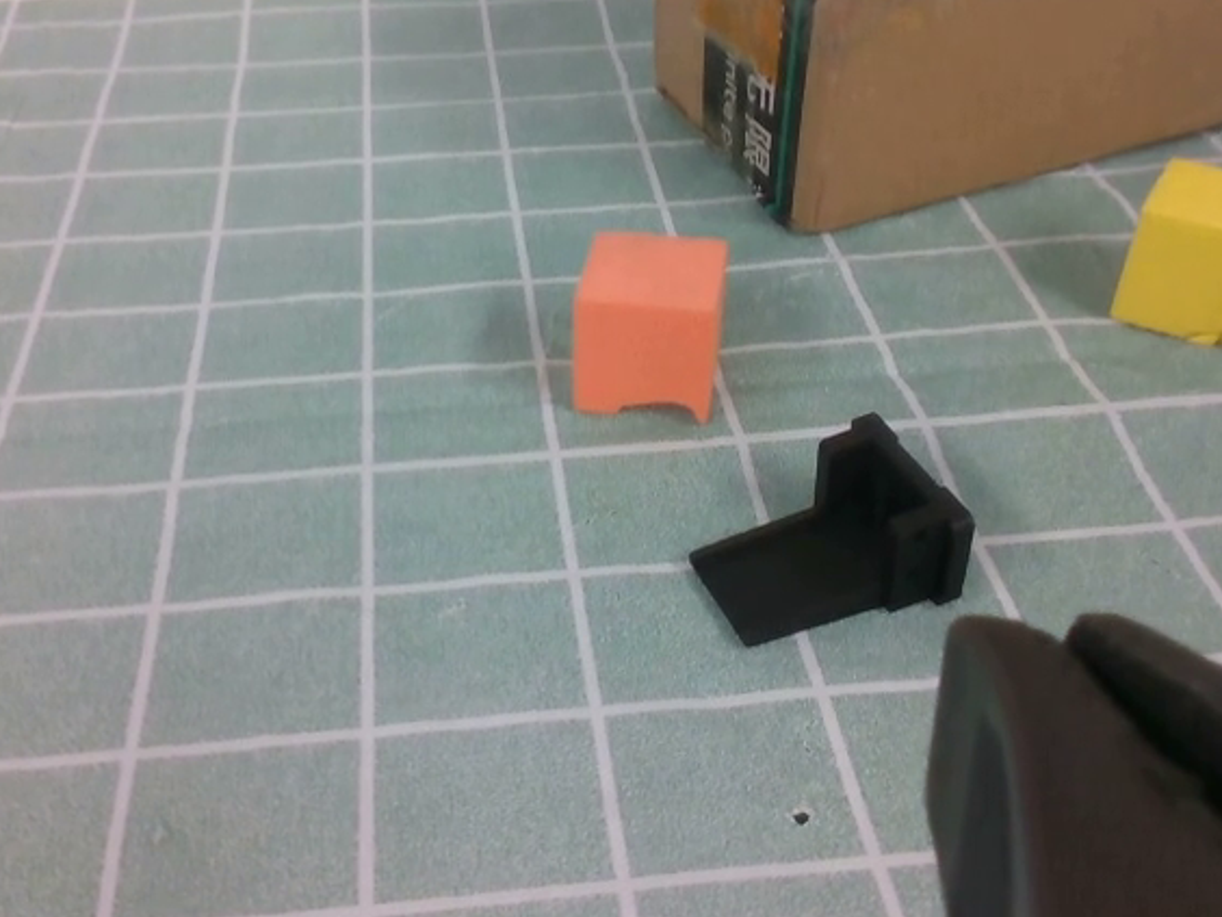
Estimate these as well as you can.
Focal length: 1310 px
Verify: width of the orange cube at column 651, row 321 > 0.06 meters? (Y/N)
N

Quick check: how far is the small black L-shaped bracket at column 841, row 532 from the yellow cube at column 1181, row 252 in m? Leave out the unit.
0.132

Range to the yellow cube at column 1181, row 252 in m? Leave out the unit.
0.355

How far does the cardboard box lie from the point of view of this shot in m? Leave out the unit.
0.383

